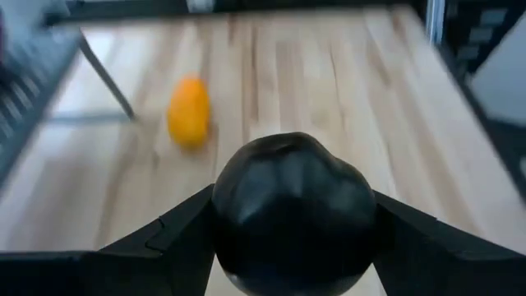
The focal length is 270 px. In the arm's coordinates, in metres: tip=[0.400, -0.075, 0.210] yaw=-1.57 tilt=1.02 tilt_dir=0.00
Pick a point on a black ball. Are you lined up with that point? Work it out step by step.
Black ball: at (292, 211)
Spot straight below the gripper: (290, 196)
Gap right in the picture: about -0.002 m
Gap up in the picture: about -0.020 m
Picture right, in the arm's axes = (cos(yaw), sin(yaw)) = (cos(-1.57), sin(-1.57)) = (0.001, -1.000)
Picture up, in the arm's axes = (-sin(yaw), cos(yaw)) = (1.000, 0.001)
Move = gap right * picture right + gap up * picture up = -0.002 * (0.001, -1.000) + (-0.020) * (1.000, 0.001) = (-0.020, 0.002) m
Goal = tip + move = (0.400, -0.075) + (-0.020, 0.002) = (0.380, -0.073) m
Distance to move = sqrt((-0.020)^2 + 0.002^2) = 0.02010 m
Lined up (within 0.02 m)? 0.02010 >= 0.02, so no
